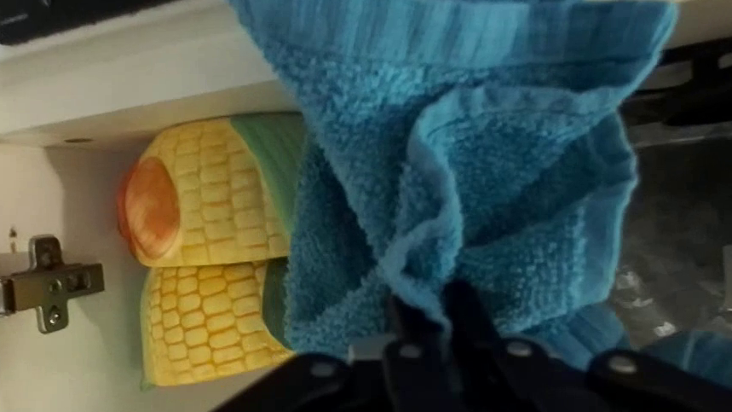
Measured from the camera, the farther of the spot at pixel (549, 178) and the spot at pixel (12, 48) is the spot at pixel (12, 48).
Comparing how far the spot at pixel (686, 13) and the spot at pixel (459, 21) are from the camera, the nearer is the spot at pixel (459, 21).
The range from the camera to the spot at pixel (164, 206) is two hundred seventy-seven millimetres.
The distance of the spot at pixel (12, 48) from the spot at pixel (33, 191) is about one hundred three millimetres.
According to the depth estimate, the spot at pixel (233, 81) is two hundred twenty-six millimetres from the camera.
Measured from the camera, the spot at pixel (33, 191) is three hundred eleven millimetres away.
